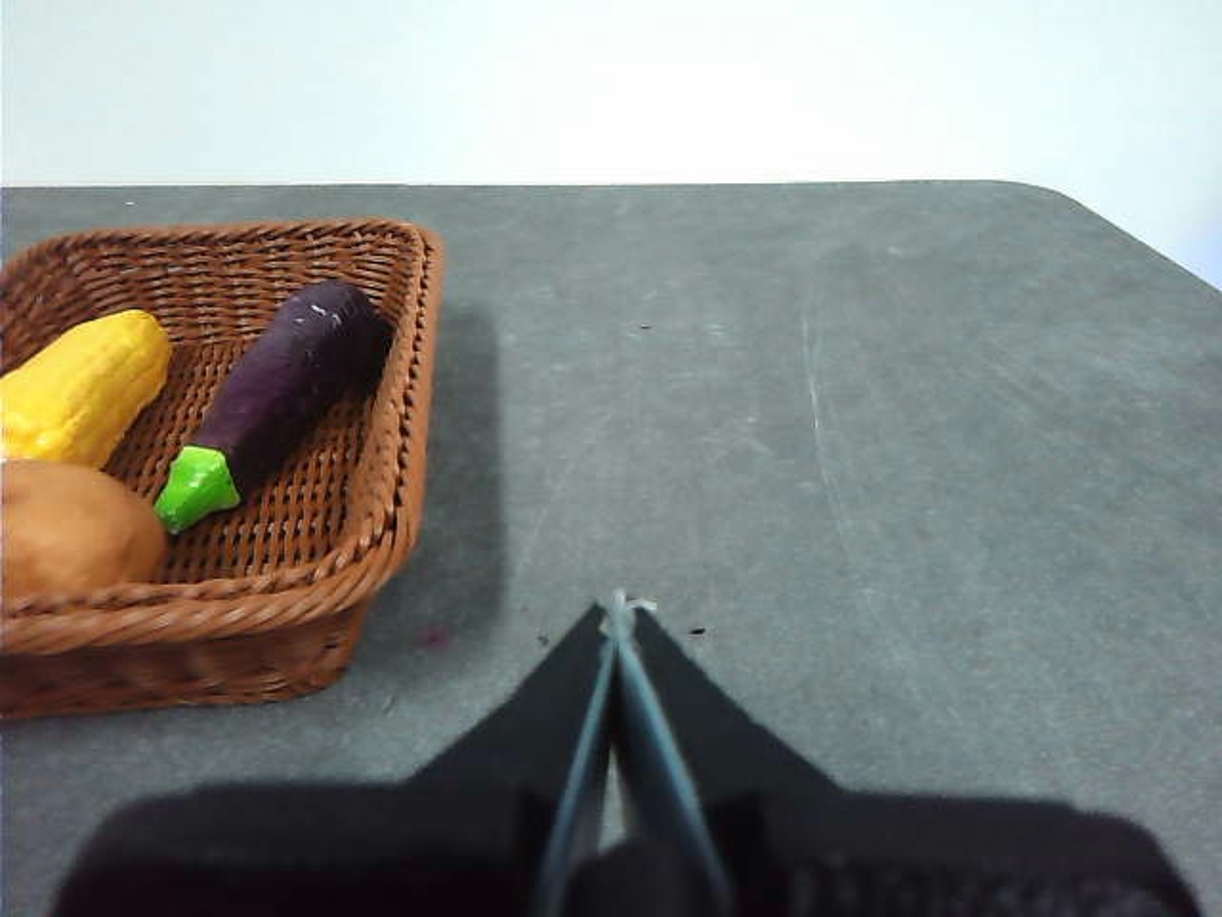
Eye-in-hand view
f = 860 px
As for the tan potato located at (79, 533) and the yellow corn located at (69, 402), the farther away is the yellow corn.
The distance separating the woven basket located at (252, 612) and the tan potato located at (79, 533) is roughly 6.4 cm.
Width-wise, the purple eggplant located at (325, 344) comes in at 3.8 cm.
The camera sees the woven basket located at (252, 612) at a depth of 21.7 cm.
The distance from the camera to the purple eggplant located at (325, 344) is 37.4 cm.
